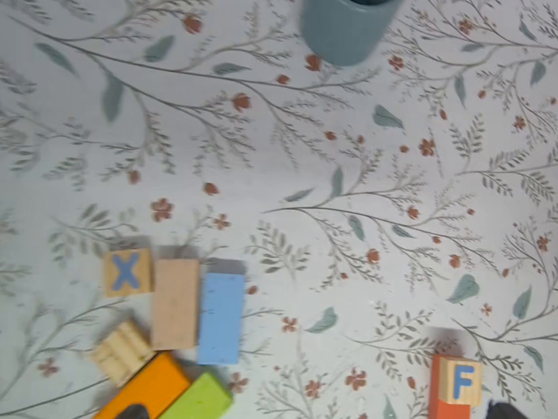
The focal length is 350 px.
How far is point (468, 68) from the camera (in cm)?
35.4
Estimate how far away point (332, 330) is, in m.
0.288
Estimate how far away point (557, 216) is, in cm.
35.1
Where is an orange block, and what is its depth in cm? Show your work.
Position in the image: (161, 381)
Opposite edges: (127, 383), (158, 416)
Size in pixels = √((158 - 127)² + (416 - 383)²) = 45 px
True size ≈ 2.9 cm
Depth = focal length × true size / size in pixels = 350 × 2.9 / 45 = 22.6 cm
